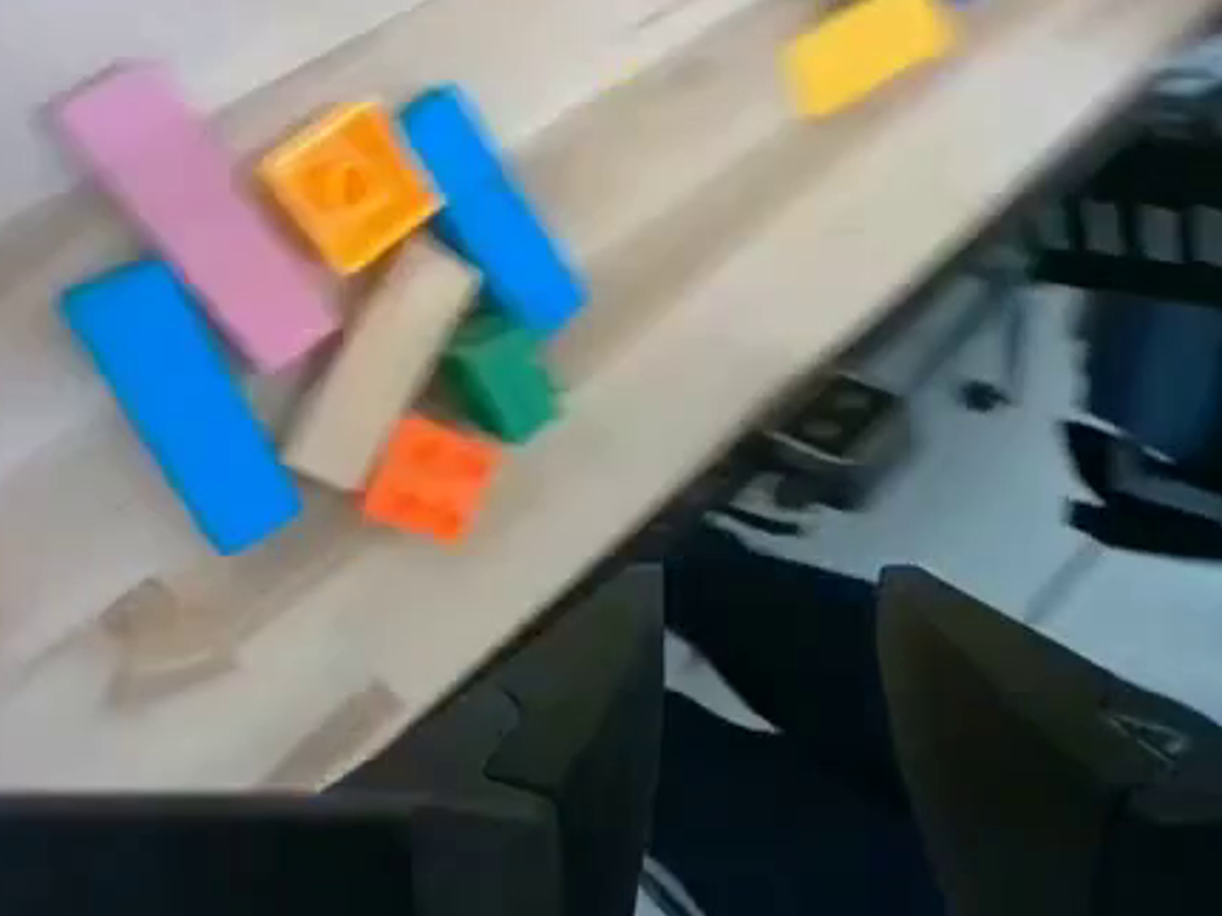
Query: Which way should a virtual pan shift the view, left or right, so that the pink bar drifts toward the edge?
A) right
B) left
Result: A)
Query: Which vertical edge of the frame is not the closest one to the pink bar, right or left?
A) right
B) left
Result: A)
